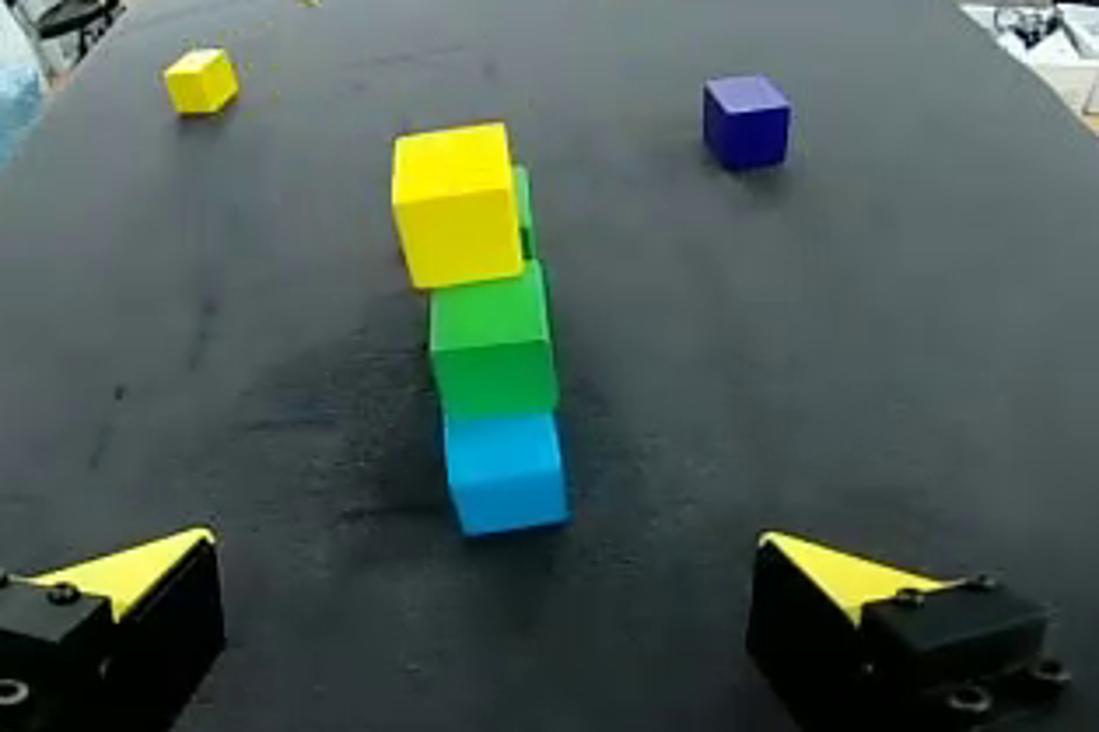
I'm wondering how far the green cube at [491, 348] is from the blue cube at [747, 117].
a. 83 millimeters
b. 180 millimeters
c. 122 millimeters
b

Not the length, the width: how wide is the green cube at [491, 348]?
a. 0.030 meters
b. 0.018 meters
a

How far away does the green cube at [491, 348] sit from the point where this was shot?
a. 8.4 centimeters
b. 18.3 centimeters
b

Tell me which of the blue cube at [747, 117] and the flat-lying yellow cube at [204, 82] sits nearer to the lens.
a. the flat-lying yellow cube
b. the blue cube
b

